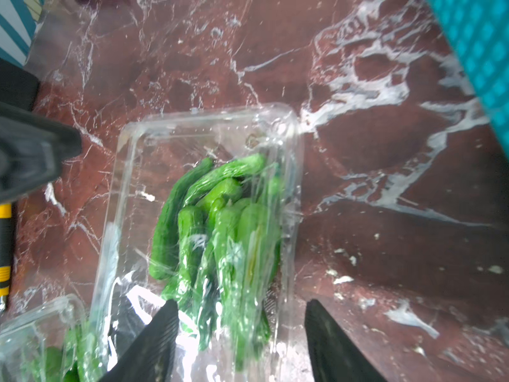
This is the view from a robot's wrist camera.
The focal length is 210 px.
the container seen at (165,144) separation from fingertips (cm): 18.4
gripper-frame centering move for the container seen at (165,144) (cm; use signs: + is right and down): -8.1, -2.4
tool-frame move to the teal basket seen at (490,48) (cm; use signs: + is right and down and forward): 11.9, -9.8, 5.8
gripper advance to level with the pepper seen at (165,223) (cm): 7.3
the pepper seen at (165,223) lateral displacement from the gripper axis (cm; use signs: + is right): -5.8
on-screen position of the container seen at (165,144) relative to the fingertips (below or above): above
